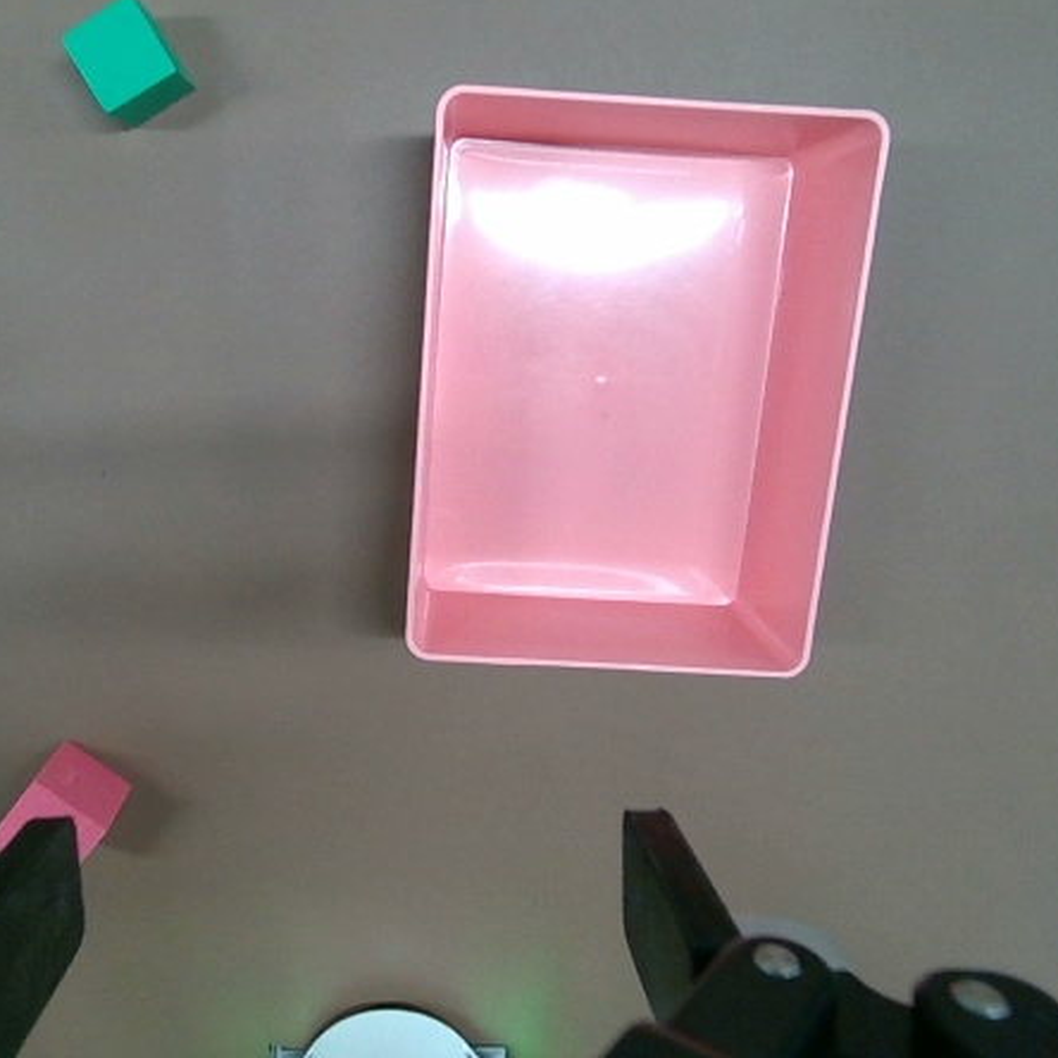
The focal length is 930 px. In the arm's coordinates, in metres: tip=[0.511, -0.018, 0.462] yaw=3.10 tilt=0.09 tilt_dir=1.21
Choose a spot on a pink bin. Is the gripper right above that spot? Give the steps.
Pink bin: pixel (649, 106)
Spot straight below the gripper: (410, 439)
Gap right in the picture ≈ 0.129 m
Gap up in the picture ≈ 0.191 m
Picture right, in the arm's axes = (cos(yaw), sin(yaw)) = (cos(3.10), sin(3.10)) = (-0.999, 0.042)
Picture up, in the arm's axes = (-sin(yaw), cos(yaw)) = (-0.042, -0.999)
Move = gap right × picture right + gap up × picture up = 0.129 × (-0.999, 0.042) + 0.191 × (-0.042, -0.999) = (-0.137, -0.185) m
Target = tip + move = (0.511, -0.018) + (-0.137, -0.185) = (0.374, -0.203) m
Length of the move = √((-0.137)² + (-0.185)²) = 0.230 m
Lined up (within 0.02 m)? 0.230 ≥ 0.02, so no
